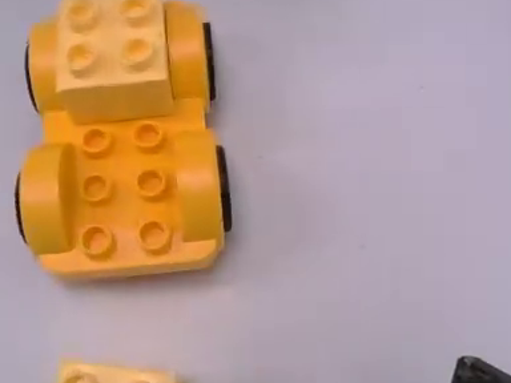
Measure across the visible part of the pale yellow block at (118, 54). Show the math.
Actual size: about 3.1 cm
Edge pixels: (58, 60), (167, 50)
Size in the image = sqrt((167 - 58)^2 + (60 - 50)^2) = 109 px
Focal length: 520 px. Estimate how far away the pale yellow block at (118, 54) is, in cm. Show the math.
Distance = focal length * actual size / size in the image = 520 * 3.1 / 109 = 14.8 cm
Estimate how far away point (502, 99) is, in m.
0.181
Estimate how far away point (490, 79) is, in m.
0.185
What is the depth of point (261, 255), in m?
0.164
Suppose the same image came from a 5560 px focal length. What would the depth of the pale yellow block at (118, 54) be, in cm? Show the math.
Distance = focal length * actual size / size in the image = 5560 * 3.1 / 109 = 158.1 cm
